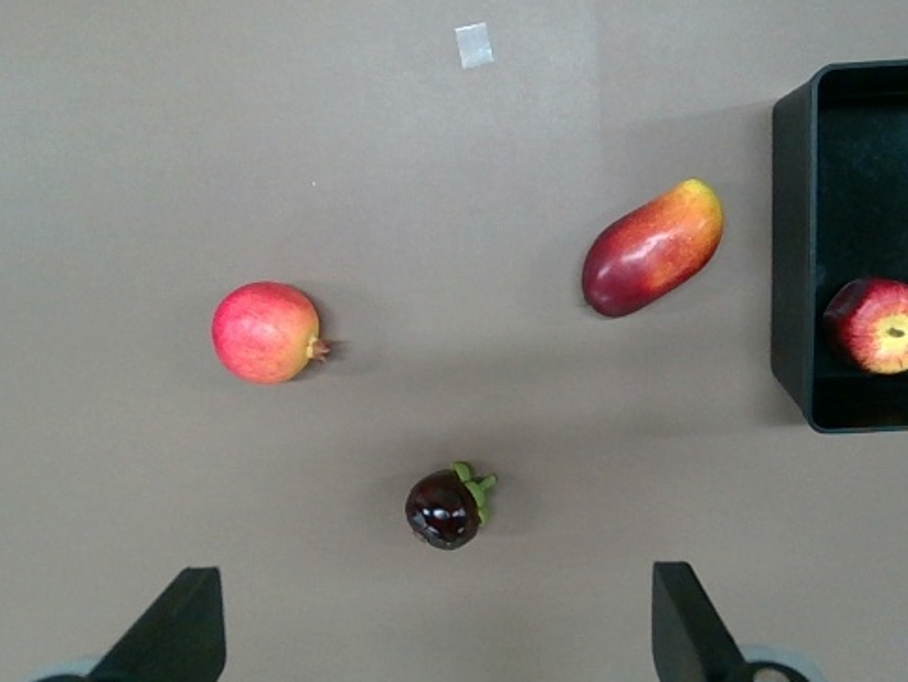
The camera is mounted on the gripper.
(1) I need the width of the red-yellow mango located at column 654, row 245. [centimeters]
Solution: 6.3 cm
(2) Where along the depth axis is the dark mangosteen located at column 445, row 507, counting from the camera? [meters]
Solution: 0.556 m
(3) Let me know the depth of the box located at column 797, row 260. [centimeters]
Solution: 50.3 cm
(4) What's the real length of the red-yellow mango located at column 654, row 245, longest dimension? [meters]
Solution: 0.118 m
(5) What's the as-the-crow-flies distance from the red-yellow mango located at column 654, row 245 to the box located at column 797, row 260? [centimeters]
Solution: 9.8 cm
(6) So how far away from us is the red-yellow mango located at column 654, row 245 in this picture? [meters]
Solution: 0.511 m
